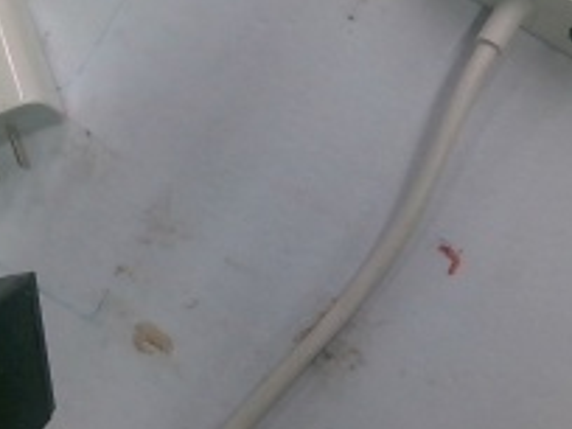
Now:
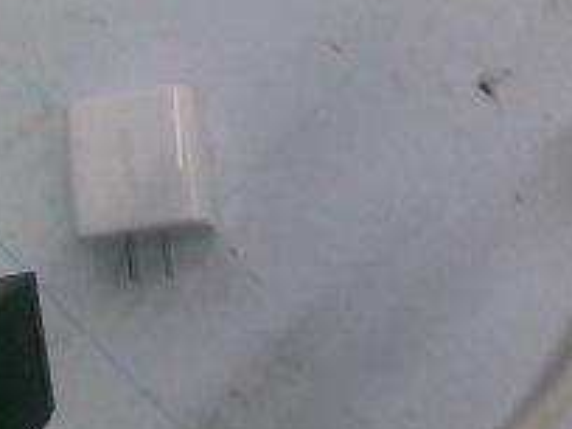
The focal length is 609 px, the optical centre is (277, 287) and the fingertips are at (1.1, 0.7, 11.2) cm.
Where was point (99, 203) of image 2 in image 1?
out of view
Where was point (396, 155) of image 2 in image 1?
[225, 2]
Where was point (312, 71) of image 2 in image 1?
out of view
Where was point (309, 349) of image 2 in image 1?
[181, 211]
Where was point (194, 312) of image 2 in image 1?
[64, 200]
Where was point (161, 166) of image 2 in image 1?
out of view
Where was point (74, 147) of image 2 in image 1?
out of view
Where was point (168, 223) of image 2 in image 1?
[3, 112]
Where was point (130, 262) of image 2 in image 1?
out of view
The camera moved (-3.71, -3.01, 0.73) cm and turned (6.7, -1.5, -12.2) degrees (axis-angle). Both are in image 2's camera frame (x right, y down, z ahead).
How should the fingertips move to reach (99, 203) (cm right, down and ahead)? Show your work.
Same point in image 1: out of view, so can't triangulate
Estimated depth ≈ 20.1 cm
Right of the camera = (x - centre x) * depth / focal length = (99 - 277) * 20.1 / 609 = -5.9 cm
Down from the camera = (y - centre y) * depth / focal length = (203 - 287) * 20.1 / 609 = -2.8 cm
From the fingertips = (right, down, depth) - fingertips = (-5.9, -2.8, 20.1) - (1.1, 0.7, 11.2) = (-7.0, -3.5, 8.9) cm
Between the fingers? no
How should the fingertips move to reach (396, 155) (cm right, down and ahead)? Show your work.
Same point in image 1: (225, 2)
Lens distortion: small
Corrected for the turn = (225, 2) rotated by (-6.7, 1.5, 12.2) degrees = (294, 82)
Disparity in x = 294 - 396 = -102 px
Pixels from centre = 294 - 277 = 17 px
Depth = (focal length * move right - pixels from centre * move ahead) / disparity = (609 * (-3.71) - 17 * 0.73) / (-102) = (-2259.39 - 12.41) / (-102) = -2271.8 / (-102) = 22.3 cm
Right of the camera = (x - centre x) * depth / focal length = (396 - 277) * 22.3 / 609 = 4.4 cm
Down from the camera = (y - centre y) * depth / focal length = (155 - 287) * 22.3 / 609 = -4.8 cm
From the fingertips = (right, down, depth) - fingertips = (4.4, -4.8, 22.3) - (1.1, 0.7, 11.2) = (3.3, -5.5, 11.1) cm
Between the fingers? no
